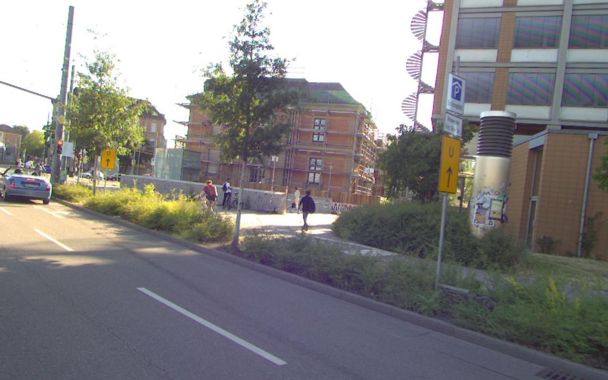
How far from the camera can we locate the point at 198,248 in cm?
1059

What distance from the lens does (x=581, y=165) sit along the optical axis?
17982mm

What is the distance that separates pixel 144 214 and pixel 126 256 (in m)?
5.12

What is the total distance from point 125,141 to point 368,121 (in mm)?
32229

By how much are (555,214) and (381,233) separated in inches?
337

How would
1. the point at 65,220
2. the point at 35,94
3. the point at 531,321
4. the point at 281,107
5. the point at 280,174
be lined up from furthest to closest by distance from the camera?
the point at 280,174 → the point at 35,94 → the point at 65,220 → the point at 281,107 → the point at 531,321

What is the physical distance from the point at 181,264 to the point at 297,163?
3863cm

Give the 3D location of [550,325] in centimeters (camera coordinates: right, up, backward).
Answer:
(317, -169, -575)

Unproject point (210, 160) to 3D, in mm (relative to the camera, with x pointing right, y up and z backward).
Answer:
(-10575, 3144, -48930)

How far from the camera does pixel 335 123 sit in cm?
4586

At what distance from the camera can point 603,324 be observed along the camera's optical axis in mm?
5652

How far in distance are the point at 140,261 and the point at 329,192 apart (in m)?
33.8

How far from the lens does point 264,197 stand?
27685mm

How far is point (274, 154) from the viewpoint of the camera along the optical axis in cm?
1169

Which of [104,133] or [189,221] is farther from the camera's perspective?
[104,133]

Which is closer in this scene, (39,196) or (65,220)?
(65,220)

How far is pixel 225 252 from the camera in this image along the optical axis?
1030cm

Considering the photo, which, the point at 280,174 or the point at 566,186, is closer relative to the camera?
the point at 566,186

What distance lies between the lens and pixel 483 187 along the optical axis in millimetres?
12679

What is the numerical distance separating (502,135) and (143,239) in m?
10.3

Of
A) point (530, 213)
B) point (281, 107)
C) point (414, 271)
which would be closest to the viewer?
point (414, 271)

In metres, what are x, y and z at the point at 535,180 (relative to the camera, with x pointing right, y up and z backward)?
(10.67, 0.40, -20.78)

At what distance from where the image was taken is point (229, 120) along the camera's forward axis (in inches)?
453
